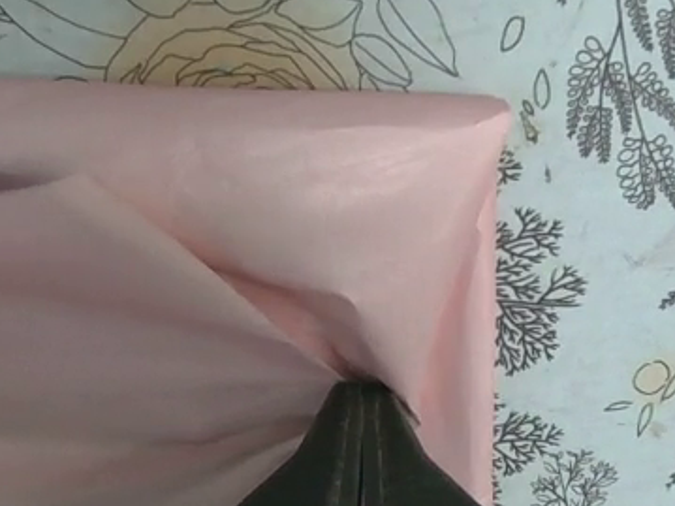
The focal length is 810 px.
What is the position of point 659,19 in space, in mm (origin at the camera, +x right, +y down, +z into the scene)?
(51, -37, 126)

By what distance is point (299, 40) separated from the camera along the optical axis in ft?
0.413

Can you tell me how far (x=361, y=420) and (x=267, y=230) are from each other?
0.033 meters

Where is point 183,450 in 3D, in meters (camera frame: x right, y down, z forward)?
(-0.028, 0.036, 0.146)

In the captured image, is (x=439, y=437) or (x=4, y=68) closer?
(x=4, y=68)

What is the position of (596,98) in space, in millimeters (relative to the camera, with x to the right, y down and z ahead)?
(42, -25, 131)

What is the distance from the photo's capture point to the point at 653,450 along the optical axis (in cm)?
15.9

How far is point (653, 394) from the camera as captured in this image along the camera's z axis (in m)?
0.154

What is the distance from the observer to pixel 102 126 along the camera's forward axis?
12.4 centimetres

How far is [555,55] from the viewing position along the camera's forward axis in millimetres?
128

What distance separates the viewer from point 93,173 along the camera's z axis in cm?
12.6

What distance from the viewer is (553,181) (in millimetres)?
136

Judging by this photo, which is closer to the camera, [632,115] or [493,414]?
[632,115]

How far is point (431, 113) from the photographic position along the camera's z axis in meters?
0.127

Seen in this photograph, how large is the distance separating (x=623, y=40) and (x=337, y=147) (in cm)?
4.9

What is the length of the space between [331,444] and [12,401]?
0.210 feet

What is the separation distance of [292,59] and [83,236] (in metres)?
0.042

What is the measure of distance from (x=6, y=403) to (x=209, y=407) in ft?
0.115

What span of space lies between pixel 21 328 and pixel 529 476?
10.0 cm

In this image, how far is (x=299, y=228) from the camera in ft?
0.423

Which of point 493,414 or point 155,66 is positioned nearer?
point 155,66
